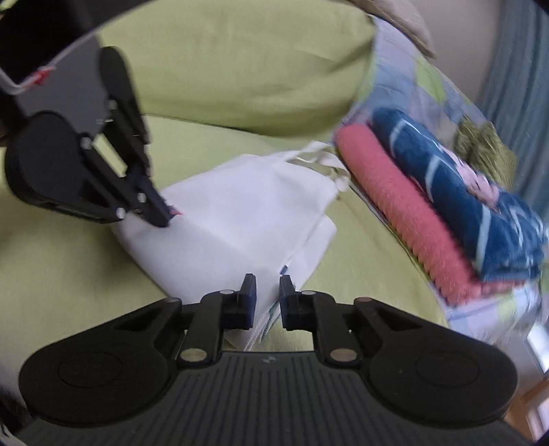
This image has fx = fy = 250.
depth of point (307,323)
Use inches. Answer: 3.8 in
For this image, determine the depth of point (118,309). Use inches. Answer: 7.0 in
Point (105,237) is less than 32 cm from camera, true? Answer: Yes
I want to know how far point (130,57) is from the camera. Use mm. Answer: 383 mm
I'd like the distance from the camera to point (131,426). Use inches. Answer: 1.3 in
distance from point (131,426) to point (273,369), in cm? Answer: 3.6 cm
